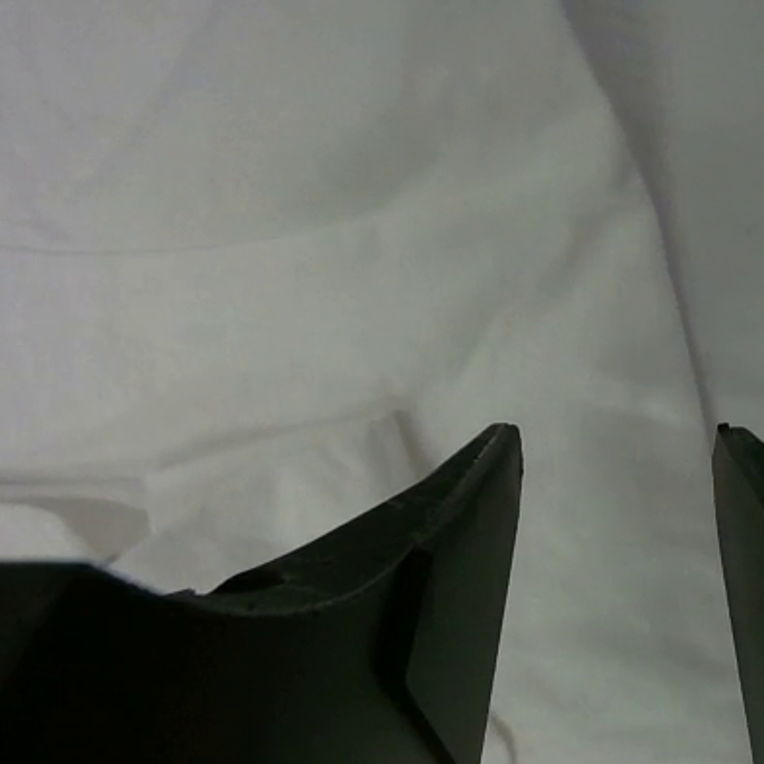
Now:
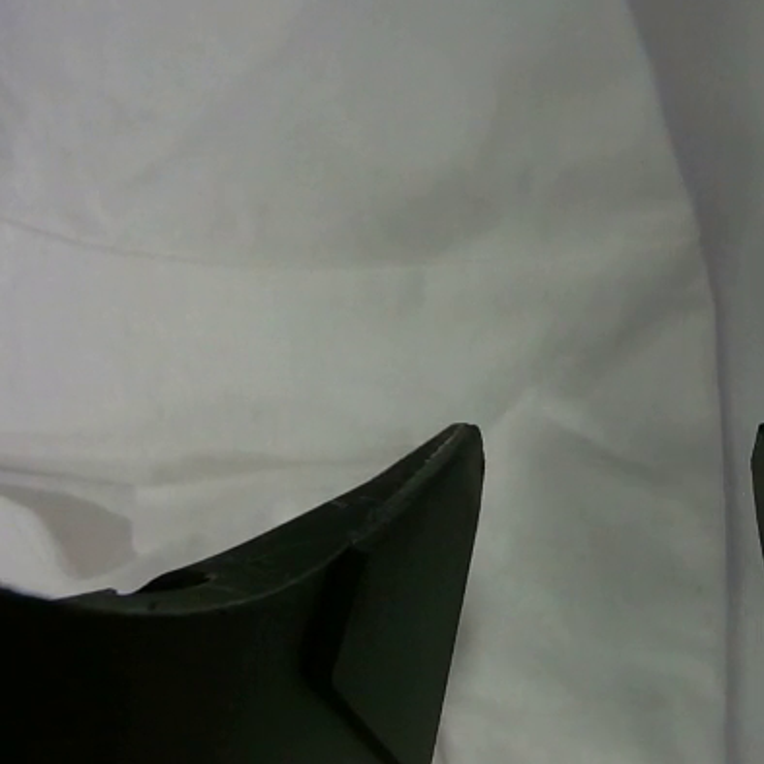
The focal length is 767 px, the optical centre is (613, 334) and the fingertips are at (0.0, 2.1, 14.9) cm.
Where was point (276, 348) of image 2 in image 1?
[249, 320]
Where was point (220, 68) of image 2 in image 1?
[147, 55]
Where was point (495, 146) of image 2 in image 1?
[418, 83]
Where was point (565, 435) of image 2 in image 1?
[530, 364]
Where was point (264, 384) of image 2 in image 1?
[245, 358]
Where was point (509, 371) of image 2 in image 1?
[470, 307]
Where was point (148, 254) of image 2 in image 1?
[115, 251]
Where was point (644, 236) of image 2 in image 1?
[572, 147]
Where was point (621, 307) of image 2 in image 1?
[564, 223]
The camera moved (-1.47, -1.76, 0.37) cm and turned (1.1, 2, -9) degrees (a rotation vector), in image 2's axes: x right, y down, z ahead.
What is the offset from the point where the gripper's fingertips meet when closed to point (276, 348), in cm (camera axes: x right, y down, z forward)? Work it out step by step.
Match in image 1: (249, 320)
Lens distortion: small
Corrected for the turn = (249, 320) rotated by (-1.1, -2, 9) degrees = (222, 275)
Shift in y = 275 - 348 = -73 px
Pixels from centre = 275 - 334 = -59 px
Depth = (focal length × move down - pixels from centre × move ahead) / shift = (767 × (-1.76) - (-59) × 0.37) / (-73) = (-1349.92 - (-21.83)) / (-73) = -1328.09 / (-73) = 18.2 cm
Right of the camera = (x - centre x) × depth / focal length = (276 - 613) × 18.2 / 767 = -8.0 cm
Down from the camera = (y - centre y) × depth / focal length = (348 - 334) × 18.2 / 767 = 0.3 cm
From the fingertips = (right, down, depth) - fingertips = (-8.0, 0.3, 18.2) - (0.0, 2.1, 14.9) = (-8.0, -1.8, 3.3) cm
Would closing now pinch that exact spot? no
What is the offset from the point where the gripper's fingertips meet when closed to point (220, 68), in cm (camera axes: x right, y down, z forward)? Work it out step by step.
Match in image 1: (147, 55)
Lens distortion: small
Corrected for the turn = (147, 55) rotated by (-1.1, -2, 9) degrees = (163, -6)
Shift in y = -6 - 68 = -74 px
Pixels from centre = -6 - 334 = -340 px
Depth = (focal length × move down - pixels from centre × move ahead) / shift = (767 × (-1.76) - (-340) × 0.37) / (-74) = (-1349.92 - (-125.8)) / (-74) = -1224.12 / (-74) = 16.5 cm
Right of the camera ≈ -8.6 cm
Down from the camera ≈ -5.8 cm
From the fingertips = (right, down, depth) - fingertips = (-8.6, -5.8, 16.5) - (0.0, 2.1, 14.9) = (-8.6, -7.9, 1.6) cm
Would closing now pinch that exact spot? no
